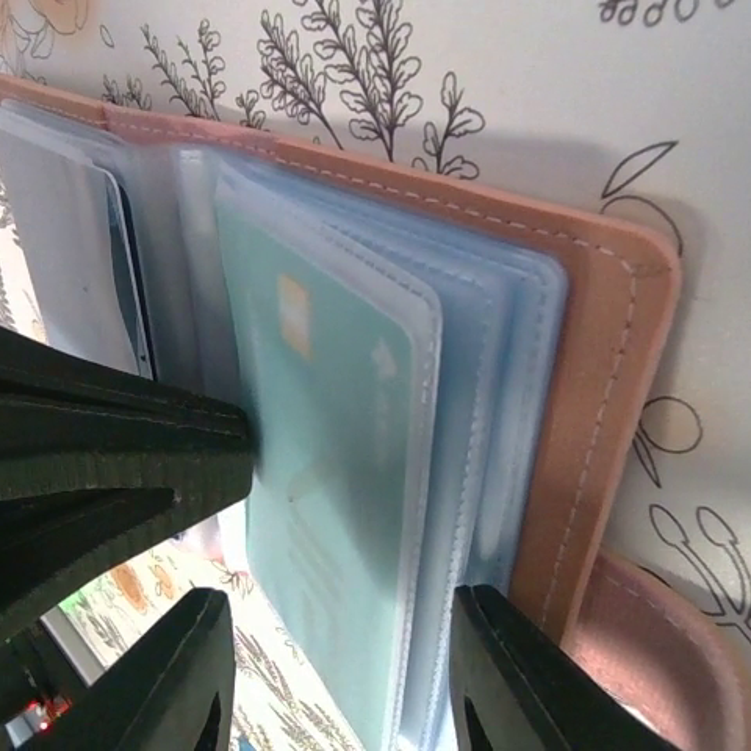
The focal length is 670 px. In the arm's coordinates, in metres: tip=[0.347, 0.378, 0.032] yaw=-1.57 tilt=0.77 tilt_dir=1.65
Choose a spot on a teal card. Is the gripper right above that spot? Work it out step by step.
Teal card: at (332, 352)
Spot straight below the gripper: (376, 600)
Error right in the picture ~ -0.011 m
Error up in the picture ~ 0.036 m
Picture right, in the arm's axes = (cos(yaw), sin(yaw)) = (cos(-1.57), sin(-1.57)) = (0.001, -1.000)
Picture up, in the arm's axes = (-sin(yaw), cos(yaw)) = (1.000, 0.001)
Move = error right * picture right + error up * picture up = -0.011 * (0.001, -1.000) + 0.036 * (1.000, 0.001) = (0.036, 0.011) m
Goal = tip + move = (0.347, 0.378) + (0.036, 0.011) = (0.383, 0.389) m
Length of the move = sqrt(0.036**2 + 0.011**2) = 0.038 m
Lined up (within 0.02 m)? 0.038 >= 0.02, so no
